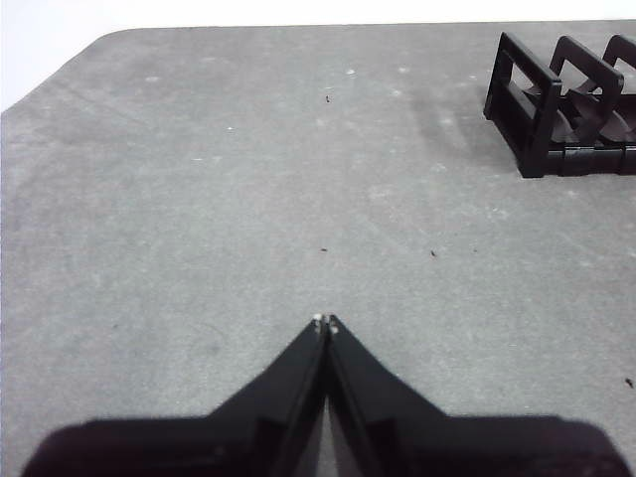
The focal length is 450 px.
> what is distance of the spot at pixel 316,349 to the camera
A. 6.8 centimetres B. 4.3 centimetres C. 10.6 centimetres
C. 10.6 centimetres
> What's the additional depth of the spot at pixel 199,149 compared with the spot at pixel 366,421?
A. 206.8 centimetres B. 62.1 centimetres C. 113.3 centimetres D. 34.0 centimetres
D. 34.0 centimetres
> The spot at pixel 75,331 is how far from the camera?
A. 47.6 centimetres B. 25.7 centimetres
B. 25.7 centimetres
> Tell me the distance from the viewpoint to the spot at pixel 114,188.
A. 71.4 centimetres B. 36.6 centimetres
B. 36.6 centimetres
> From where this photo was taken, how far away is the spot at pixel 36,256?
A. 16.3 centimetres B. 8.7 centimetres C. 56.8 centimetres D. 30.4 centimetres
D. 30.4 centimetres
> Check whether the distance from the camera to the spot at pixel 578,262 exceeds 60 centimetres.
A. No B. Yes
A. No
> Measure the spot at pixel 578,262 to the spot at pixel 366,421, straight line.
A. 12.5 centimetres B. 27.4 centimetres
B. 27.4 centimetres
